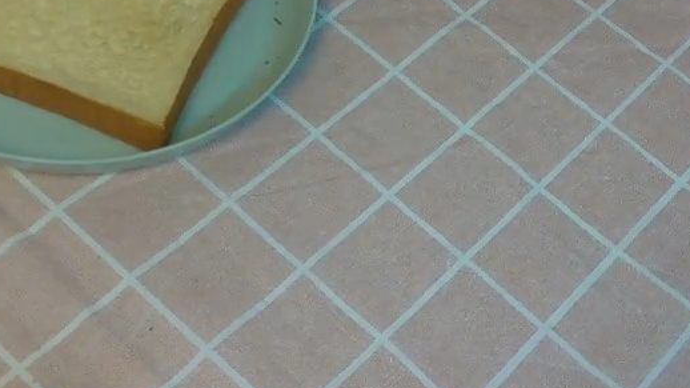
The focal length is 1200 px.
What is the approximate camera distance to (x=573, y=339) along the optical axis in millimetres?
452

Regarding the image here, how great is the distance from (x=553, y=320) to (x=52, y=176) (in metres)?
0.197

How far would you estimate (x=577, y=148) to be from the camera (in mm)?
499

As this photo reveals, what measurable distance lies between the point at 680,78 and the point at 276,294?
0.210 meters

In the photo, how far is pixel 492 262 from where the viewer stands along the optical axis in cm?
46.5

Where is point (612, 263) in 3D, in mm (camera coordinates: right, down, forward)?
(105, 27, 472)

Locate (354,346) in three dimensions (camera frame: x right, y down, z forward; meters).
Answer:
(0.004, 0.055, 0.439)

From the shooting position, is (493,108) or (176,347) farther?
(493,108)

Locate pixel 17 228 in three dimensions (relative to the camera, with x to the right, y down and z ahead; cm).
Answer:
(-11.9, 1.2, 44.8)

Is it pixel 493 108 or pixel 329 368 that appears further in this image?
pixel 493 108

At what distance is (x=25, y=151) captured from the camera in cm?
46.4

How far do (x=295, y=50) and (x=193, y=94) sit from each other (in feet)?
0.147

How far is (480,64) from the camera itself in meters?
0.517

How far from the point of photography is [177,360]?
0.429 m

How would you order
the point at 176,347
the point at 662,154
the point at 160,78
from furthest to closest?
the point at 662,154 > the point at 160,78 > the point at 176,347

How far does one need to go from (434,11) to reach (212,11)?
0.340 ft

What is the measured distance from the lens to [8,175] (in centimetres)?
46.0

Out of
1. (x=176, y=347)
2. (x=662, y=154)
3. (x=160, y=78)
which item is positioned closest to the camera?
(x=176, y=347)

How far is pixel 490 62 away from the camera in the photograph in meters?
0.519

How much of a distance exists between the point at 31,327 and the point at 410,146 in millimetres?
162

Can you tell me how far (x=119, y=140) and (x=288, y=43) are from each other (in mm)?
81

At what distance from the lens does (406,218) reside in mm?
470

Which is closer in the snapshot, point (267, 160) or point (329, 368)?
point (329, 368)
